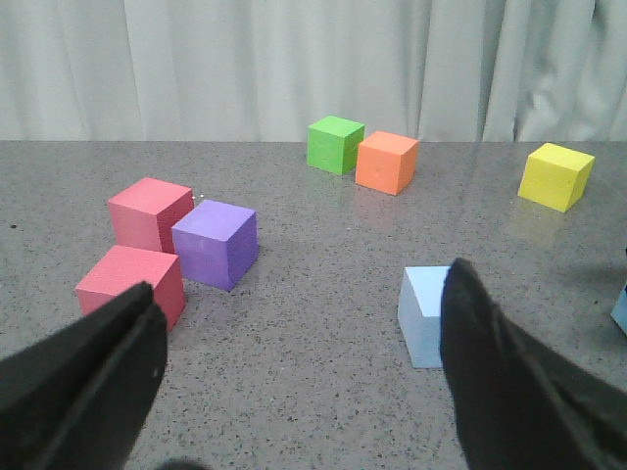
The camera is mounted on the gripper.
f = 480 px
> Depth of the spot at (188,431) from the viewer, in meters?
~0.345 m
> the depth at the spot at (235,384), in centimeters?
~37.9 cm
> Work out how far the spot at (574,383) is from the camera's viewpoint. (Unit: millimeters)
~73 mm
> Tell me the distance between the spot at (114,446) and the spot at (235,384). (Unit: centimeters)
~30.9 cm
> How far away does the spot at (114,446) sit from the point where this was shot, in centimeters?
~8.5 cm
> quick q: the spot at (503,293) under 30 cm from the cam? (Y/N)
N
